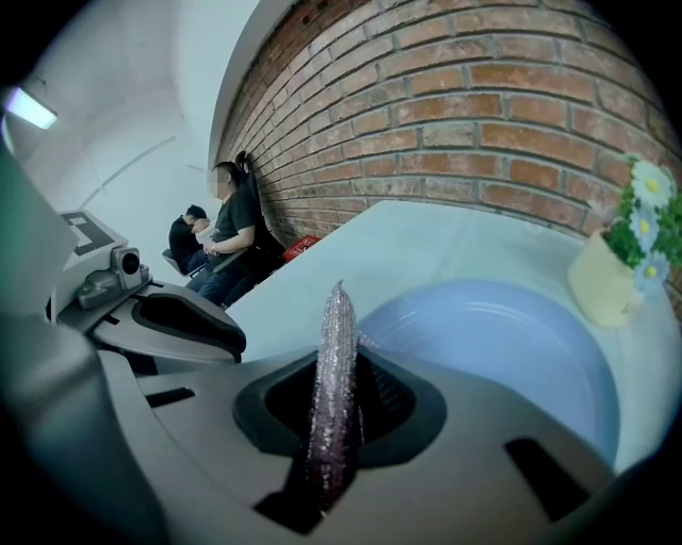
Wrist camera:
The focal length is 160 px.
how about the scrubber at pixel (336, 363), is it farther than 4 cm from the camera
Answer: yes
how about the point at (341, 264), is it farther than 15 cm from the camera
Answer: yes
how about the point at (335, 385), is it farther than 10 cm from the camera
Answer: no
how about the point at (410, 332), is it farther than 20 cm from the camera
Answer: no
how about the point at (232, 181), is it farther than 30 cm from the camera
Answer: yes
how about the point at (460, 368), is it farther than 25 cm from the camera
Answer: no
